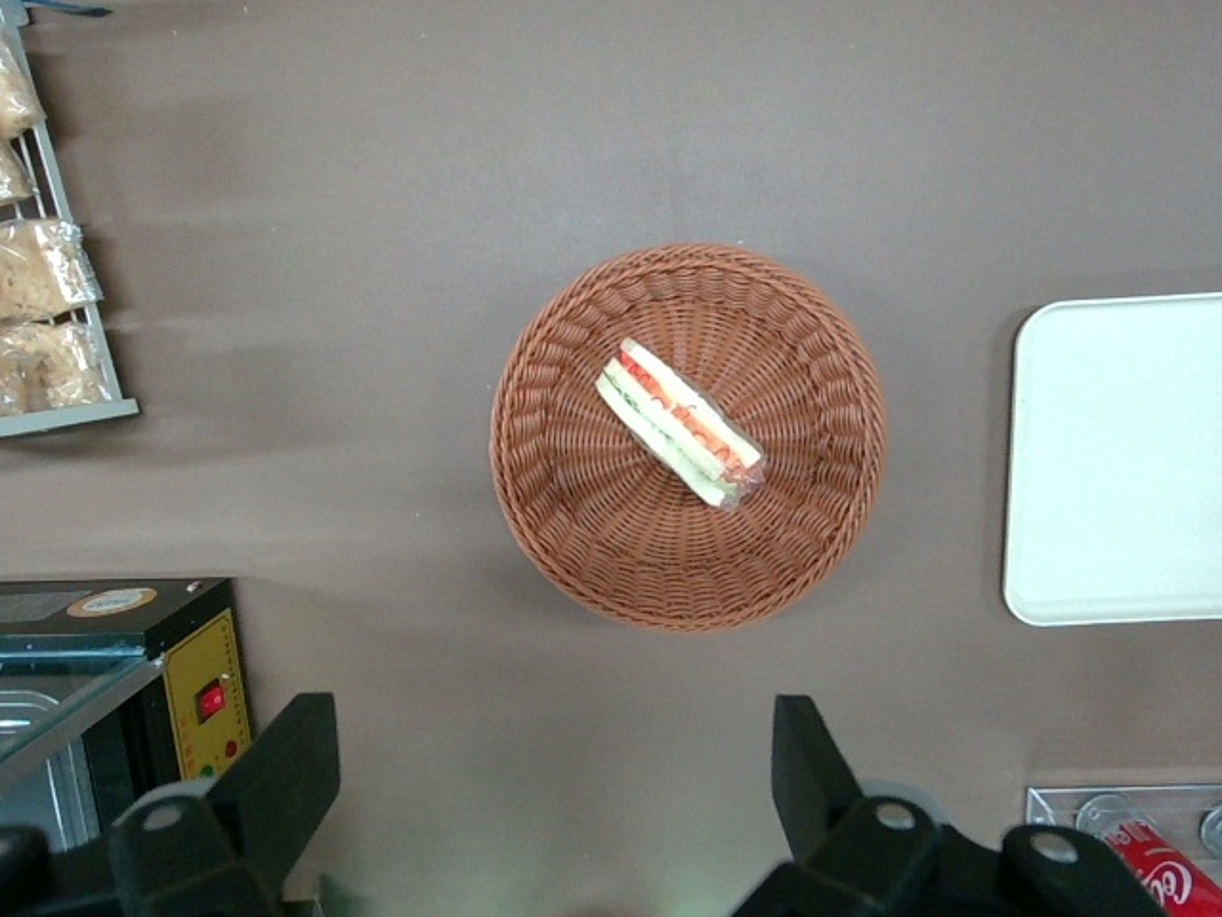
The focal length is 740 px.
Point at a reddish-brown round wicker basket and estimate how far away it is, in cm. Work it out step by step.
Location: (554, 516)
Edge pixels: (491, 438), (884, 438)
Size in the image = 884 − 491 = 393 px
Actual size ≈ 29.1 cm
Depth = focal length × actual size / size in the image = 740 × 29.1 / 393 = 54.8 cm
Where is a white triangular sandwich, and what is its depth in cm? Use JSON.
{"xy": [680, 423], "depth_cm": 50.3}
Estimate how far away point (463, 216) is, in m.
0.577
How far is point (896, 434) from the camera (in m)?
0.598
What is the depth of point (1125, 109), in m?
0.544
